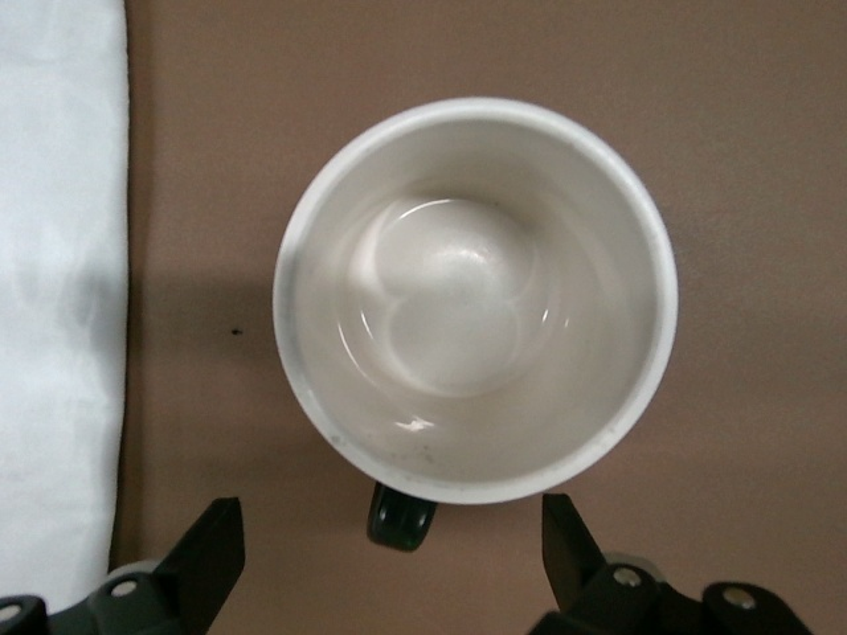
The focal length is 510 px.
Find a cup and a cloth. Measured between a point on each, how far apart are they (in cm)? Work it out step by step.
Cup: at (474, 283), depth ≈ 20.2 cm
Cloth: at (62, 46), depth ≈ 18.9 cm
Gap across the image ≈ 17.7 cm
Depth gap = 20.2 - 18.9 = 1.3 cm
Distance = √(gap across the image² + depth gap²) = √(17.7² + 1.3²) = 17.7 cm
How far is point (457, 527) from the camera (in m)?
0.214
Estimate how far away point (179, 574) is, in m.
0.113
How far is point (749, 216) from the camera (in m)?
0.201
